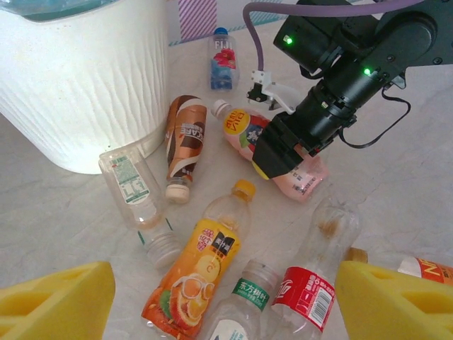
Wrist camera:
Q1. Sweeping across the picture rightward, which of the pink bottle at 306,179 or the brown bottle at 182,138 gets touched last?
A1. the pink bottle

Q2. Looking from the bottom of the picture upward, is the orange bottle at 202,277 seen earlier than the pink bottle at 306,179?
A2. yes

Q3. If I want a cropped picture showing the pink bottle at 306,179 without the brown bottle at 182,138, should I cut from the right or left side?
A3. left

